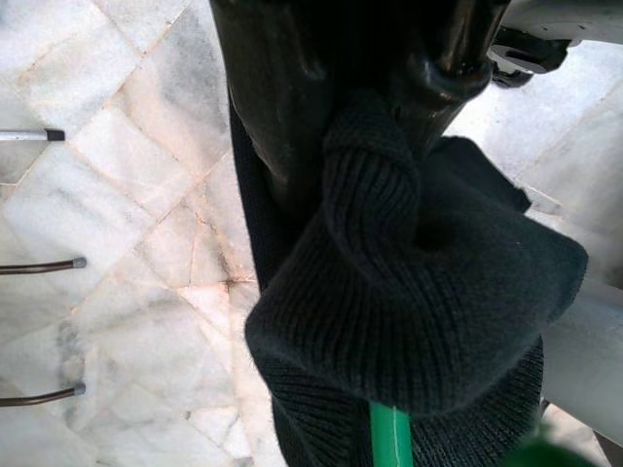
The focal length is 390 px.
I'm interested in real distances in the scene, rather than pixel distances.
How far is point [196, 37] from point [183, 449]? 1100 mm.
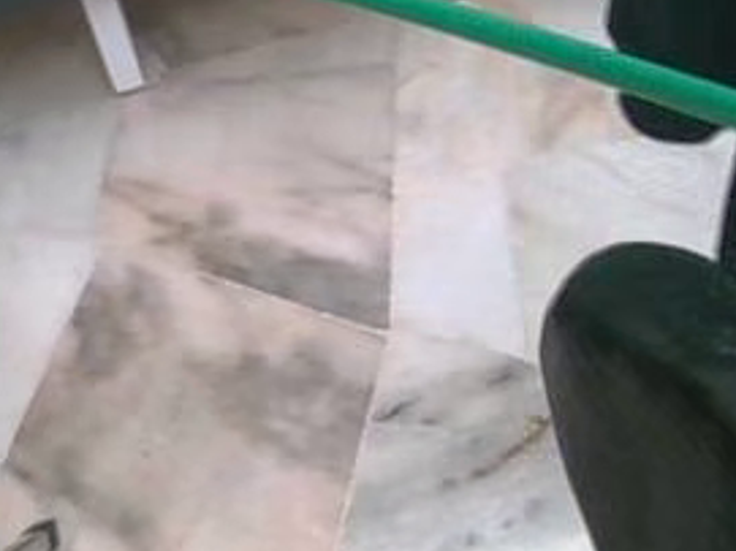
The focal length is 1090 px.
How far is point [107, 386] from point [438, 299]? 294 mm.
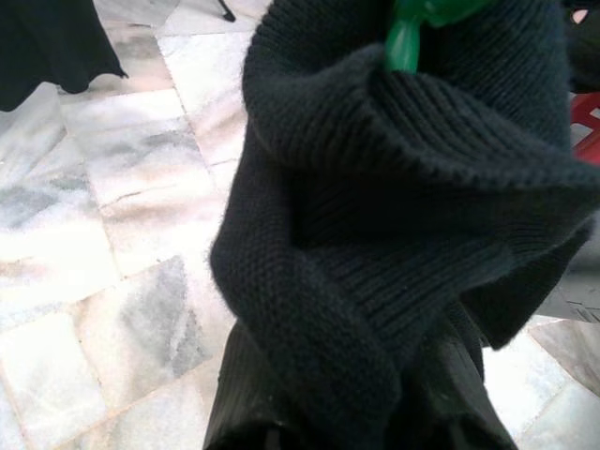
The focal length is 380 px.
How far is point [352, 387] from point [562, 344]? 994 mm.
